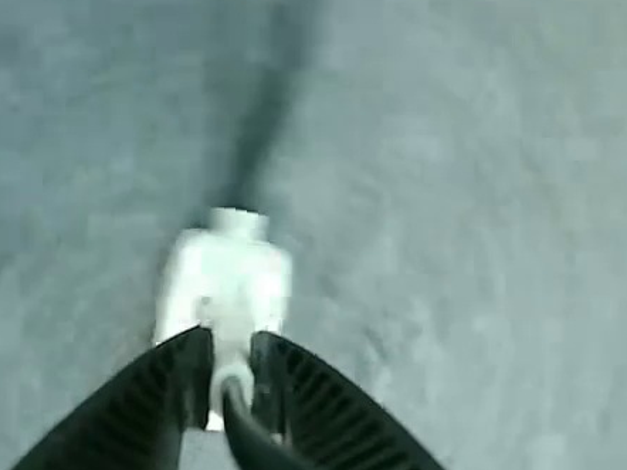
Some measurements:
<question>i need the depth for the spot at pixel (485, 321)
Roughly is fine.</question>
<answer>approx. 20 cm</answer>
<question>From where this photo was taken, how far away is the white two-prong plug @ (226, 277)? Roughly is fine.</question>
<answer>approx. 16 cm</answer>
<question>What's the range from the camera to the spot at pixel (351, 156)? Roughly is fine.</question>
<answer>approx. 19 cm</answer>
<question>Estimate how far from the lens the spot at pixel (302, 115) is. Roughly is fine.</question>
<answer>approx. 18 cm</answer>
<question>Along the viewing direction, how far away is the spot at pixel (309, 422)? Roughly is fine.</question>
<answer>approx. 10 cm</answer>
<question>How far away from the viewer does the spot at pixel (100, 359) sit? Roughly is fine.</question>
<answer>approx. 17 cm</answer>
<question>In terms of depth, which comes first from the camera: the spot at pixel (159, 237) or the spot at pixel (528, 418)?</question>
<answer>the spot at pixel (159, 237)</answer>
